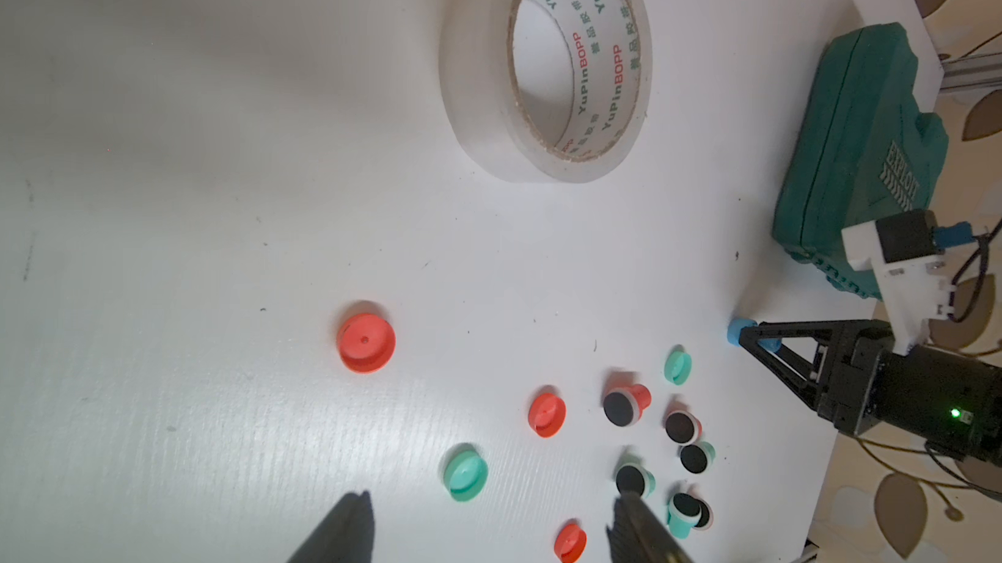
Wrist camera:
If the robot finishes with the tape roll and moves on to the red round cap seen at 366,339, is its sideways motion in the image to the right or left?
left
In a Ken Burns effect going from the red round cap seen at 366,339 to the tape roll, does the view drift right or left?
right
